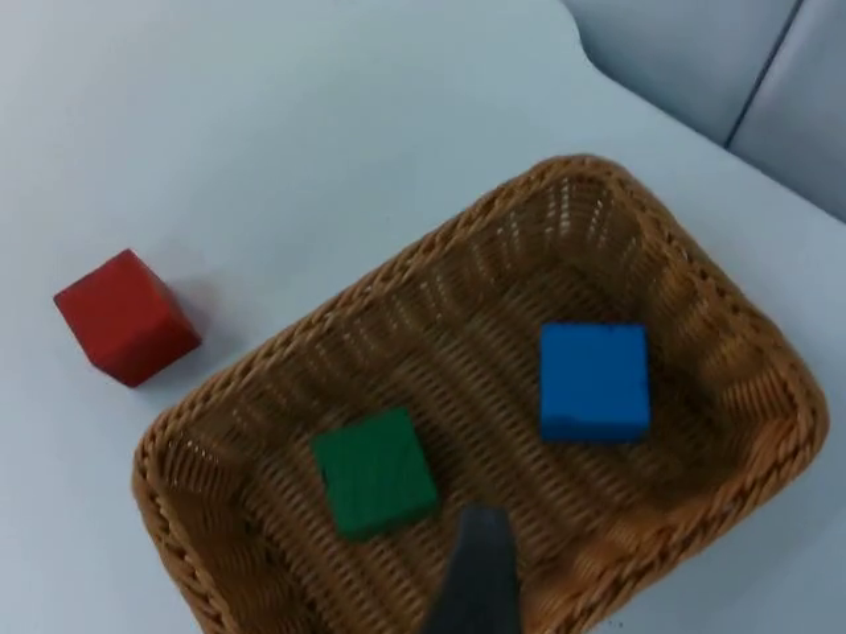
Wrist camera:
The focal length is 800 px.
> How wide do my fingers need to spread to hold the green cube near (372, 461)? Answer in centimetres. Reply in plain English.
4.7 centimeters wide.
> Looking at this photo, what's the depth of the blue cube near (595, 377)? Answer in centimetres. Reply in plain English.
Roughly 38.2 centimeters from the viewpoint.
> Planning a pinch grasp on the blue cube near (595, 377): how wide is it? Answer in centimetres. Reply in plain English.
4.9 centimeters or so.
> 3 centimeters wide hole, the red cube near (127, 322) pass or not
No
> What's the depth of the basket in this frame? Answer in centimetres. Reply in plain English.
Around 44.8 centimeters.
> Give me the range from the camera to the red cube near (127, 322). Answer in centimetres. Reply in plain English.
42.7 centimeters from the camera.
